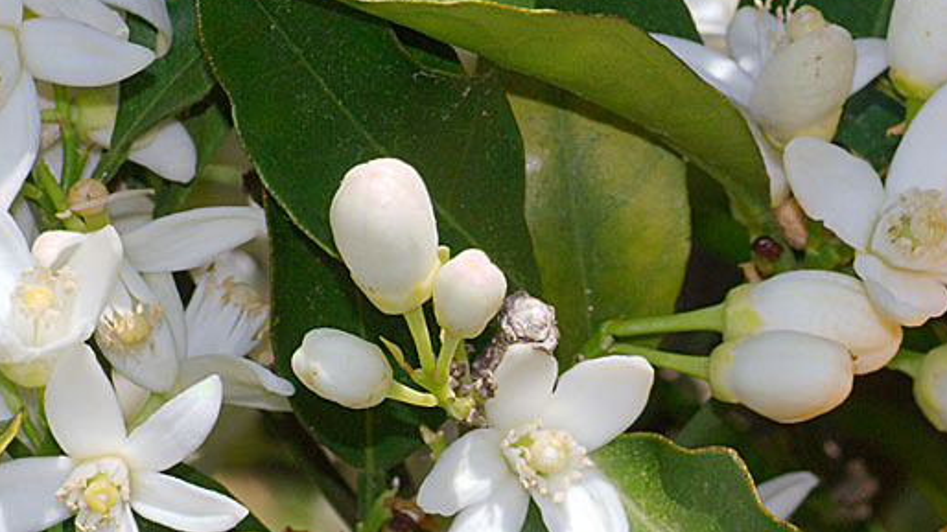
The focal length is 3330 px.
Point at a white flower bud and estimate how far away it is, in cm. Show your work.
Pixel: (815, 315)
Endpoints: (728, 293), (901, 337)
Size in the image = √((901 - 728)² + (337 - 293)²) = 179 px
Actual size ≈ 1.6 cm
Distance = focal length · actual size / size in the image = 3330 · 1.6 / 179 = 29.8 cm
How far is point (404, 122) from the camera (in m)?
0.308
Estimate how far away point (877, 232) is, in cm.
30.9
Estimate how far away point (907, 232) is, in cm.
30.6
